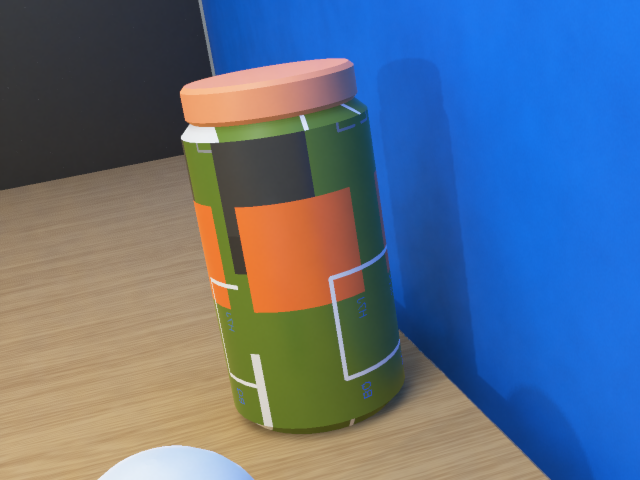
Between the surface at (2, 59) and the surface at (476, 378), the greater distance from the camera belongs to the surface at (2, 59).
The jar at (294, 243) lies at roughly 334 mm from the camera.
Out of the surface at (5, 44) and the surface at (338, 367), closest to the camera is the surface at (338, 367).
